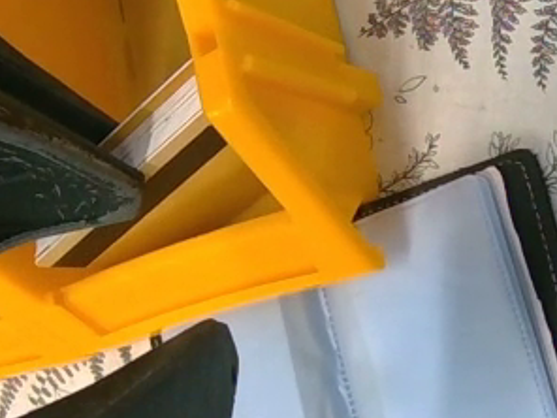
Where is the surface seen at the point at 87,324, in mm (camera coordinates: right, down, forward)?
(-59, 37, 274)

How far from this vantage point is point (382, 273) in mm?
243

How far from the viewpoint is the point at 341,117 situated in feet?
0.799

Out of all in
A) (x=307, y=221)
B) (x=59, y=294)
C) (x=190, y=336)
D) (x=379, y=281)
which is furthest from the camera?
(x=59, y=294)

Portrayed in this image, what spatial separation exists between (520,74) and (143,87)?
14.9cm

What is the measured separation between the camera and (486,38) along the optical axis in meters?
0.234

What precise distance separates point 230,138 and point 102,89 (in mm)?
134

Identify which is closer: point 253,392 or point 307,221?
point 307,221

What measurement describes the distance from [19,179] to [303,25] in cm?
9.0

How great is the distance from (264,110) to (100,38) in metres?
0.141

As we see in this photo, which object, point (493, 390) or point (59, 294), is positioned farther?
point (59, 294)

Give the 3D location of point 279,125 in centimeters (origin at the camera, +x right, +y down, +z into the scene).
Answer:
(0.1, -2.1, 21.1)

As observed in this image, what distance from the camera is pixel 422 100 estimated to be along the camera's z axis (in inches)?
9.73

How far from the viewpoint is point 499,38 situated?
0.232 m

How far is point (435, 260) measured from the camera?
0.760 ft

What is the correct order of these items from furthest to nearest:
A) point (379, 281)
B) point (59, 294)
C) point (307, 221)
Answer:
1. point (59, 294)
2. point (379, 281)
3. point (307, 221)

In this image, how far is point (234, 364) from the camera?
0.154 metres

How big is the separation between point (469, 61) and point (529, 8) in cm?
2.3

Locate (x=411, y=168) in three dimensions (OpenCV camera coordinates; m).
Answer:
(0.041, -0.012, 0.249)

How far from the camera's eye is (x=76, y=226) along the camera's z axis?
229 millimetres

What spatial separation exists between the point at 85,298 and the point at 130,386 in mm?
162

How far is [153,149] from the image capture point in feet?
0.768
